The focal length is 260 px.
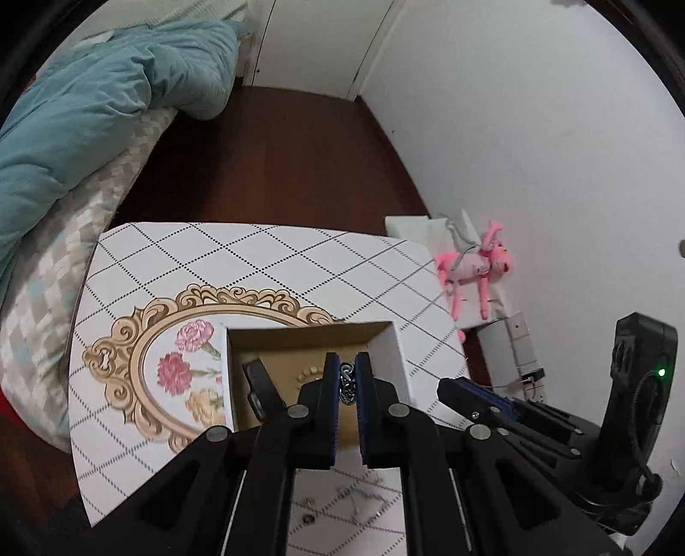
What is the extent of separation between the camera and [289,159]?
1156 mm

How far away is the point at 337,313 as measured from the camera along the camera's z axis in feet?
1.14

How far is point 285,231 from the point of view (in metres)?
0.38

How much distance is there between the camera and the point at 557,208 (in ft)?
1.87

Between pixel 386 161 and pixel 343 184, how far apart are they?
45.4 centimetres

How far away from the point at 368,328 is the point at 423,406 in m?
0.14

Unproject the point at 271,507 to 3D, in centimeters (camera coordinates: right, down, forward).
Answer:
(-1.5, 4.5, 3.9)

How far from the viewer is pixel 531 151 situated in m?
0.61

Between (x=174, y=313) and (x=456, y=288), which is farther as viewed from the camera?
(x=456, y=288)

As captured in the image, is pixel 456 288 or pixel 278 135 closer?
pixel 456 288

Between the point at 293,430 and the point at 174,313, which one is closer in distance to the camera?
the point at 293,430

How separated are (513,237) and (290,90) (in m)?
1.94

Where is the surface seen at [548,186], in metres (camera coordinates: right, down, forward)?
(0.630, -0.323, 0.584)

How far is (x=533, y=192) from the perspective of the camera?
0.64m

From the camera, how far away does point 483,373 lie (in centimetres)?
87.4

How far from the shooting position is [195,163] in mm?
952

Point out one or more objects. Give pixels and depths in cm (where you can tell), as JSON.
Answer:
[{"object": "thin silver bracelet", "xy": [363, 511]}, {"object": "desk", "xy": [257, 256], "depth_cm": 34.5}, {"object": "small dark ring", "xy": [306, 518]}, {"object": "pink plush toy", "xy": [475, 267], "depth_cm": 78.6}, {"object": "teal duvet", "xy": [85, 128]}, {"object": "silver chain", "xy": [346, 384]}]

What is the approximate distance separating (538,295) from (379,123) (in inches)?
59.48
